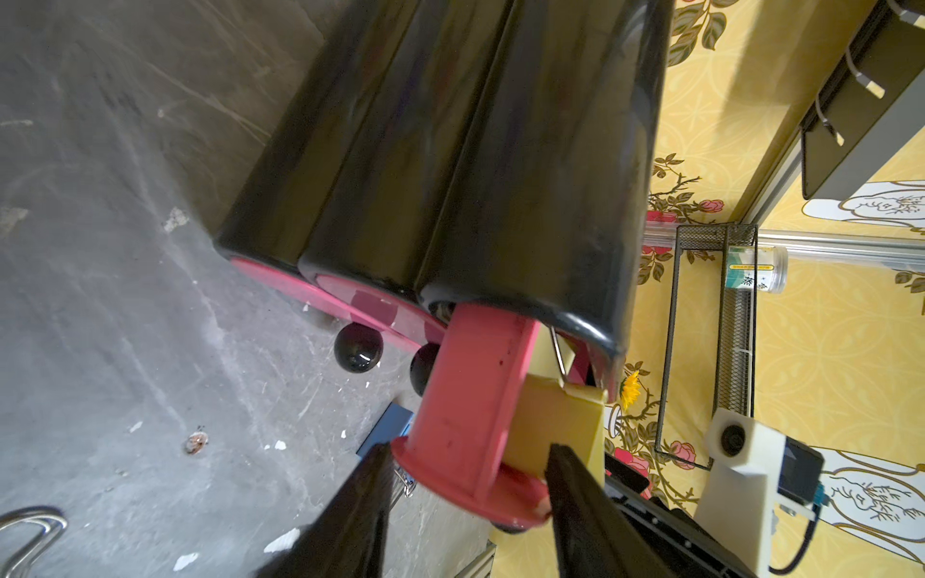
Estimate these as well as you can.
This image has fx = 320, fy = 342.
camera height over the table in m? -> 0.184
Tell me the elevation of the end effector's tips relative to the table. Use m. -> 0.148
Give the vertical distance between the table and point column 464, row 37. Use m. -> 0.107
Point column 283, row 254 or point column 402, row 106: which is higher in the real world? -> point column 402, row 106
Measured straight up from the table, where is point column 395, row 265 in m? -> 0.109
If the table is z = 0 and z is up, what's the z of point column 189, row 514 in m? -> 0.000
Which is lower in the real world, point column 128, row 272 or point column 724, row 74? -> point column 128, row 272
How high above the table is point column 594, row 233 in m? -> 0.173
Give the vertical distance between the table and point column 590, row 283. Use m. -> 0.174
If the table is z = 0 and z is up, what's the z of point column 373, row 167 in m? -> 0.088
